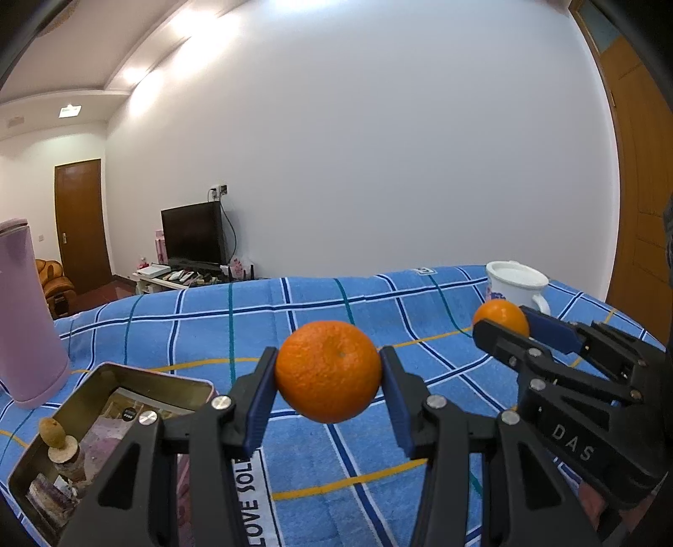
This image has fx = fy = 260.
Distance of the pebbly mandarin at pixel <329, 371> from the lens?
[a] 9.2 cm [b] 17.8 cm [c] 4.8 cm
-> [a] 9.2 cm
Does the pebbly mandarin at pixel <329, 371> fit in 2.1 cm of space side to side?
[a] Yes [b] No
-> [b] No
